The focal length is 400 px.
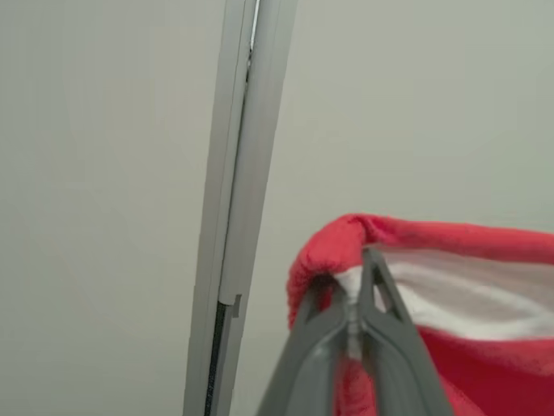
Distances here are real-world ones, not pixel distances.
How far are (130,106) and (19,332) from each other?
0.24 metres

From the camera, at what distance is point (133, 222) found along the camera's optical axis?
44.6 centimetres

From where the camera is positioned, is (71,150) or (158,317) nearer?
(71,150)

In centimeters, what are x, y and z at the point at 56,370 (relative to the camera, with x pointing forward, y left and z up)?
(45.7, 22.7, -17.0)

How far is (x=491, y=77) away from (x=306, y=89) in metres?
0.31

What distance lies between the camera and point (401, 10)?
48.7 cm

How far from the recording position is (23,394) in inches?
17.76

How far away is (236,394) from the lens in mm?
564

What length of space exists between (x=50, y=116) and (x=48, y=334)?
0.22 metres

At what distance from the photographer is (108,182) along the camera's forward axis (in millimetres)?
425

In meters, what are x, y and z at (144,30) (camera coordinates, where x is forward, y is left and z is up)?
(0.399, 0.116, 0.160)

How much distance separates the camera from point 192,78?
425 millimetres

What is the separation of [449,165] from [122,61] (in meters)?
0.45

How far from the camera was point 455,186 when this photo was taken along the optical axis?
2.014 ft

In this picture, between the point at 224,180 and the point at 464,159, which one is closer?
the point at 224,180

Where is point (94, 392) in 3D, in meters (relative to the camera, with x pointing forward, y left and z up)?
(0.481, 0.202, -0.207)

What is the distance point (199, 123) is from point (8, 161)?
164 millimetres

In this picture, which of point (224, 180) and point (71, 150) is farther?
point (224, 180)

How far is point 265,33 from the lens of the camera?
1.435 feet

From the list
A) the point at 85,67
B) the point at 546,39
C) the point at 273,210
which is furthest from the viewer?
the point at 546,39

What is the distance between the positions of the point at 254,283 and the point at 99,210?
7.63 inches

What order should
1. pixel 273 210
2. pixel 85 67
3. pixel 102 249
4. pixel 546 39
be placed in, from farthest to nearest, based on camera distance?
1. pixel 546 39
2. pixel 273 210
3. pixel 102 249
4. pixel 85 67

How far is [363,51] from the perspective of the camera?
0.48 metres
